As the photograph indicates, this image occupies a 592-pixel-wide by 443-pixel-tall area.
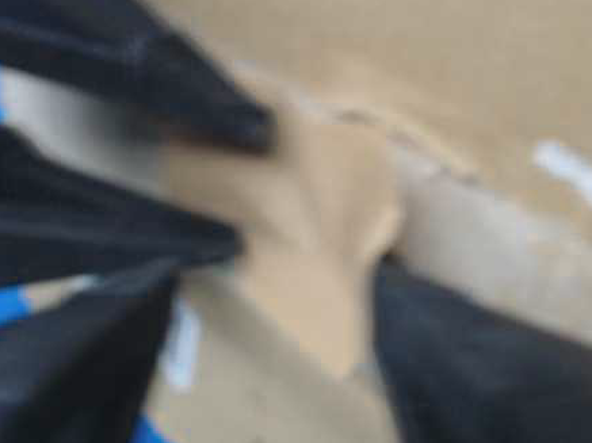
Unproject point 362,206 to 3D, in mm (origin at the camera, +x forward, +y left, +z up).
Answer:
(175, -13, 3)

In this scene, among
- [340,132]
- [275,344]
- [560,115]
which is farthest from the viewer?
[275,344]

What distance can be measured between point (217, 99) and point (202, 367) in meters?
0.086

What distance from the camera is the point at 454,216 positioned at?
0.533ft

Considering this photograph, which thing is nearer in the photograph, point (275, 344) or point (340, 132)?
point (340, 132)

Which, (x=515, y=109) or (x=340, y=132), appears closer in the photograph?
(x=515, y=109)

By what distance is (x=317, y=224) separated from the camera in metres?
0.185

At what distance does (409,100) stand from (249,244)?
54 mm

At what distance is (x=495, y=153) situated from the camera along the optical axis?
0.510 ft

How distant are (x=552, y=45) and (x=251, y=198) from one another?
76mm

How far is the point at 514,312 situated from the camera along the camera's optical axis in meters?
0.158

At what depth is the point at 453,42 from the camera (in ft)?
0.515

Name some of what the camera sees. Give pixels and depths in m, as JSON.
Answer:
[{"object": "tape", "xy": [319, 229], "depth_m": 0.185}]

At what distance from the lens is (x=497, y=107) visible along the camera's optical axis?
6.04 inches

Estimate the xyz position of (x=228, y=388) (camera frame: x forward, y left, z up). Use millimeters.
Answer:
(227, 18, -44)

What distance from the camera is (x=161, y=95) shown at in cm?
17.5

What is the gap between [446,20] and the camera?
6.18 inches
